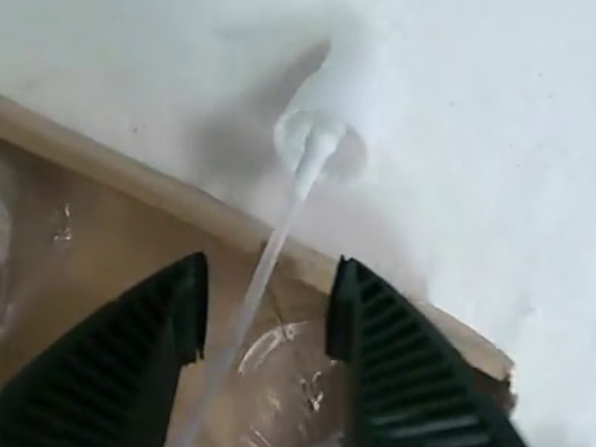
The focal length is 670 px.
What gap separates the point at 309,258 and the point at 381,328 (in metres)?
0.06

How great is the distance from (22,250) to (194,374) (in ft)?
0.20

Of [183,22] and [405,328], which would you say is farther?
[183,22]

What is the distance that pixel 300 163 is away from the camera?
0.565ft

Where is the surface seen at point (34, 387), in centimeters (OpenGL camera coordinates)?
(-3.8, -2.4, -9.6)

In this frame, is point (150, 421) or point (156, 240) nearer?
point (150, 421)

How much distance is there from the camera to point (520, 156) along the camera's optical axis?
206 mm

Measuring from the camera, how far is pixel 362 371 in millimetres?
105

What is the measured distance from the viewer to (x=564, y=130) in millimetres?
207

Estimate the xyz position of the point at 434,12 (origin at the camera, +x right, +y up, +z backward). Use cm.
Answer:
(4.0, 6.2, -19.9)

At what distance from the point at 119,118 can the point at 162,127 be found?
0.041 ft

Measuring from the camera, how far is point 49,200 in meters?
0.18

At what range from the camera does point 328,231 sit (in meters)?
0.20

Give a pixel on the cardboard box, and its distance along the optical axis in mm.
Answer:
[33,130], 142 mm

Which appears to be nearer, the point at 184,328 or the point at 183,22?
the point at 184,328

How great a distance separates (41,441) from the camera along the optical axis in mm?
86

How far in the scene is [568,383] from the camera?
21.5 centimetres

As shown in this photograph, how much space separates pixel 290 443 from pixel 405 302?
3.66 inches
